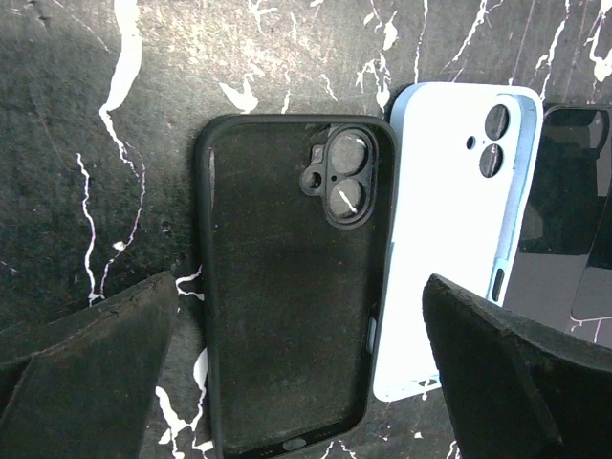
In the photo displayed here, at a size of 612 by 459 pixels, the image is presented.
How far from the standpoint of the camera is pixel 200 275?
0.506 ft

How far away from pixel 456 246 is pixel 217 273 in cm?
11.6

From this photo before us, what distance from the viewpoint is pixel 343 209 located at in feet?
0.561

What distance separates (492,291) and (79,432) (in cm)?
20.0

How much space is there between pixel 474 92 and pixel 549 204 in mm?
84

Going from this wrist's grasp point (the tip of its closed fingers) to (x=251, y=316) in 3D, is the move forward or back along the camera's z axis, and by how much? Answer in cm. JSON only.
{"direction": "forward", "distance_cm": 1.9}

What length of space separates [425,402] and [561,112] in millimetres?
170

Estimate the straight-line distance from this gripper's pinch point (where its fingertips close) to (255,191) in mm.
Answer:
36

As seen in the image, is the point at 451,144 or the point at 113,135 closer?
the point at 113,135

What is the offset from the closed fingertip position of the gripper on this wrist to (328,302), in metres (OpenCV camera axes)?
(0.013, 0.013, 0.034)

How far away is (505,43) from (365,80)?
0.236ft

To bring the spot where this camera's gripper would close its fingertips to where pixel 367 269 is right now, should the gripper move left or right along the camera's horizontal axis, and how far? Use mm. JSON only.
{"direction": "right", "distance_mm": 30}

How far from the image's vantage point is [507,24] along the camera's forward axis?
17.6 cm

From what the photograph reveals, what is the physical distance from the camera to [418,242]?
19.0cm

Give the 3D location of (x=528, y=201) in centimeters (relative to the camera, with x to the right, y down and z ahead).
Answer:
(11.3, -1.4, 20.9)

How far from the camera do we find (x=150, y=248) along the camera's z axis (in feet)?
0.468

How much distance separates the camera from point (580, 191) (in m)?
0.225

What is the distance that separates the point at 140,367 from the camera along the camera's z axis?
0.118m

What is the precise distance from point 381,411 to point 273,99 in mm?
172

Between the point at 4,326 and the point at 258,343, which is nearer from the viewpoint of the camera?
the point at 4,326

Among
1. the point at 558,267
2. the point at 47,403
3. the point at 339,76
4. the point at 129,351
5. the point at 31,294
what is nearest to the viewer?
the point at 47,403

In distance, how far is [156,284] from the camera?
13.3 cm

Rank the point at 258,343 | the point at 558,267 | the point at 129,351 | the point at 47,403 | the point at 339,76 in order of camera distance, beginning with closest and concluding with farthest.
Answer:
1. the point at 47,403
2. the point at 129,351
3. the point at 339,76
4. the point at 258,343
5. the point at 558,267

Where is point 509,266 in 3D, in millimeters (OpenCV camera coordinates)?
(106, 19, 215)

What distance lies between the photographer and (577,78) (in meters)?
0.204

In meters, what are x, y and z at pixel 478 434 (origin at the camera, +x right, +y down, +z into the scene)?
(0.043, 0.052, 0.103)

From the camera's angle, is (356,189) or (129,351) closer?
(129,351)
